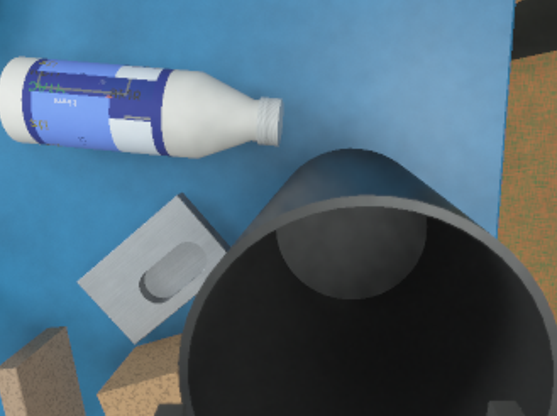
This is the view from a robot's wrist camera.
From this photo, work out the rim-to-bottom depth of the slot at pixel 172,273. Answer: Approx. 11 mm
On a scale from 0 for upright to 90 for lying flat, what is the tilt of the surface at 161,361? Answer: Approx. 0 degrees
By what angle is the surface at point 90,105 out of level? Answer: Approx. 3 degrees
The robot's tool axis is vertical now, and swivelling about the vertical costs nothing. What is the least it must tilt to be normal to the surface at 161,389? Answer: Approx. 0 degrees
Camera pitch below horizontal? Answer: Approx. 77 degrees
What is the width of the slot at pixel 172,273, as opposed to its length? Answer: Approx. 26 mm
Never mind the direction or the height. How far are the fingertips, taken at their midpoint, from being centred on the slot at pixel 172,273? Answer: Approx. 121 mm
